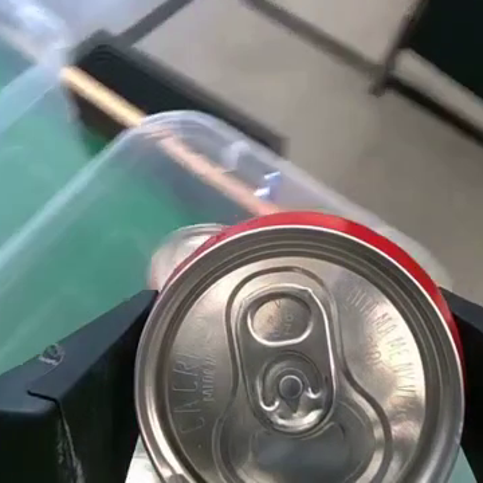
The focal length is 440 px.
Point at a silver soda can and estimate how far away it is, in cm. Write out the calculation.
Pixel: (299, 388)
Opposite edges: (140, 346), (459, 347)
Apparent span = sqrt((459 - 140)**2 + (347 - 346)**2) = 319 px
True span ~ 5.7 cm
Distance = focal length * true span / apparent span = 440 * 5.7 / 319 = 7.9 cm
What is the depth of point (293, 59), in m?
1.680
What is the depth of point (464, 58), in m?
1.435
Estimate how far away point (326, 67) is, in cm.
167.3
